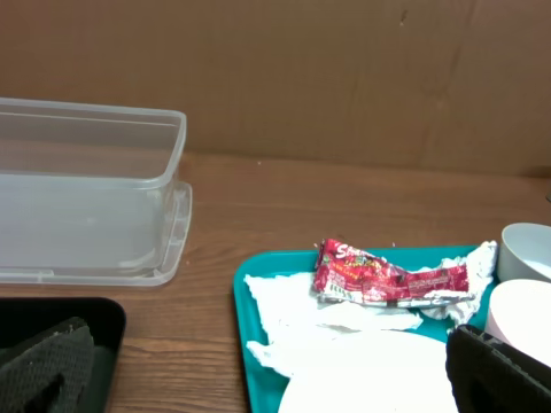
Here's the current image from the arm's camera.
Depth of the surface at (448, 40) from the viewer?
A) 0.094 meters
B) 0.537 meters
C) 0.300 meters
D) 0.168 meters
B
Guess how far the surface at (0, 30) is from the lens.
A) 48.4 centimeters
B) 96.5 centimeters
A
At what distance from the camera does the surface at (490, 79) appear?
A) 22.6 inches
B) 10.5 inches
A
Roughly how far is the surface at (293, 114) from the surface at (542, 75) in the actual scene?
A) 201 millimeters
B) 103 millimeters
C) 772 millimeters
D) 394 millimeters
D
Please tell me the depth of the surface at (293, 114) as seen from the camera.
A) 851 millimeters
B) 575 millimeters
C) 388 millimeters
B
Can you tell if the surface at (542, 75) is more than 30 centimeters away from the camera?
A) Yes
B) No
A
